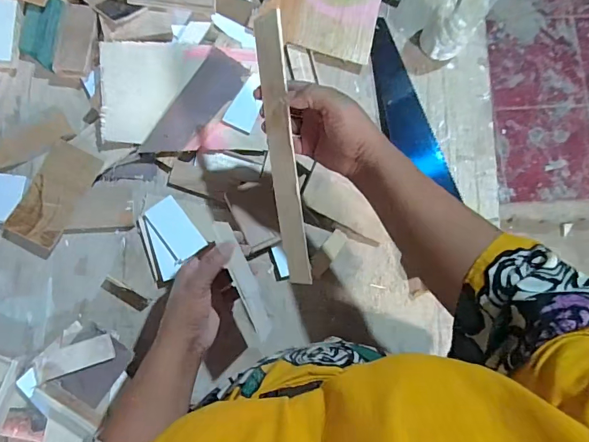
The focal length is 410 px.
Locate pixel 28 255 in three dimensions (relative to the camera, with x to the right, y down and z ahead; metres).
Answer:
(-0.345, 0.045, 0.501)

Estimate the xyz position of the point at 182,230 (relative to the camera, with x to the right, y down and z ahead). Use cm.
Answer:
(-14.8, 1.4, 52.2)

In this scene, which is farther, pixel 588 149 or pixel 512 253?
pixel 588 149

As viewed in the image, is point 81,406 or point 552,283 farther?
point 81,406

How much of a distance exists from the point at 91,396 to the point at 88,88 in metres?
0.403

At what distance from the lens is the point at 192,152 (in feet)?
1.790

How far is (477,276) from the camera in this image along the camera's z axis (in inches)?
13.45

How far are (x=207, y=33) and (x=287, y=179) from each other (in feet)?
0.992

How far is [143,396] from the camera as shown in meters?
0.362

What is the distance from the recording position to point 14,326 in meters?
0.478

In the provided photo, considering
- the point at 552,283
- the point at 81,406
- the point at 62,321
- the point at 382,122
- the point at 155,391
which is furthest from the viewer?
the point at 382,122

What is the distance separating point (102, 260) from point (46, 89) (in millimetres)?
249

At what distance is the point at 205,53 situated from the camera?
0.558m

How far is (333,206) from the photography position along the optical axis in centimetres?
55.5

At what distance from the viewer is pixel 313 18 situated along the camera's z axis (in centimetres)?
60.8

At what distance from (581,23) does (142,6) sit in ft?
4.485

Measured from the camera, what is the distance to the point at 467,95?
634mm

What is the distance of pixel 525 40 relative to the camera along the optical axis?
1316 mm

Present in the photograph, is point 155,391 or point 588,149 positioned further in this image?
point 588,149

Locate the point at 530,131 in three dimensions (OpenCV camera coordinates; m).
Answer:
(0.687, -0.256, 1.278)

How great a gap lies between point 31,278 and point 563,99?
56.58 inches

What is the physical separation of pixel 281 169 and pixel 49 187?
1.018 ft

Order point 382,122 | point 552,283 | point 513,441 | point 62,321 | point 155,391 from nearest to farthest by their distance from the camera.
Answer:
point 513,441 < point 552,283 < point 155,391 < point 62,321 < point 382,122
